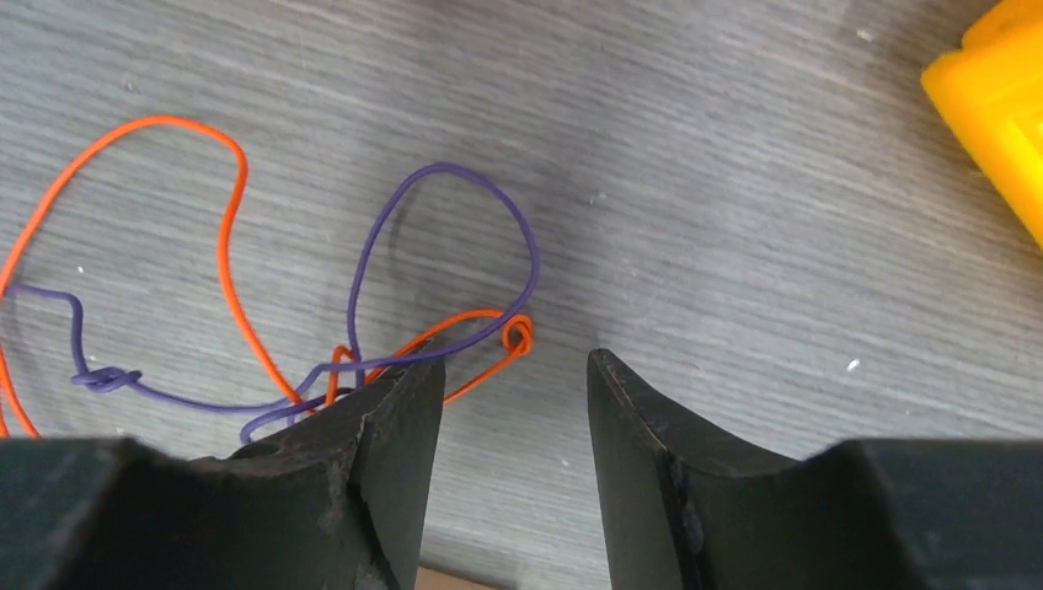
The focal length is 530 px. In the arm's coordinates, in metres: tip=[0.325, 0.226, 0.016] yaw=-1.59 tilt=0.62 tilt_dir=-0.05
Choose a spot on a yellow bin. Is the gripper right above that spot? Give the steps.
Yellow bin: at (983, 82)
Where the gripper would land: (513, 353)
Error right in the image ≈ 0.092 m
Error up in the image ≈ 0.069 m
Image right, in the arm's axes = (cos(yaw), sin(yaw)) = (cos(-1.59), sin(-1.59)) = (-0.019, -1.000)
Image up, in the arm's axes = (-sin(yaw), cos(yaw)) = (1.000, -0.019)
Move = error right × image right + error up × image up = 0.092 × (-0.019, -1.000) + 0.069 × (1.000, -0.019) = (0.067, -0.093) m
Goal = tip + move = (0.325, 0.226) + (0.067, -0.093) = (0.392, 0.133) m
Distance to move = √(0.067² + (-0.093)²) = 0.115 m
Lined up (within 0.02 m)? 0.115 ≥ 0.02, so no
